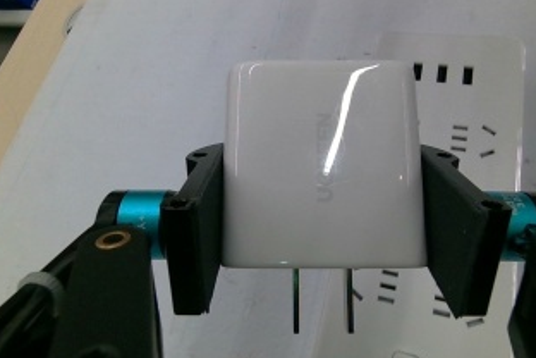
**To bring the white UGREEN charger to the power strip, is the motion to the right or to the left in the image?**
right

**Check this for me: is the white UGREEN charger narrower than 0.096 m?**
yes

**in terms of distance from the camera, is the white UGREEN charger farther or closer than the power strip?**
closer

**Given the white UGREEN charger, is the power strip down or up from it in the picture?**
down

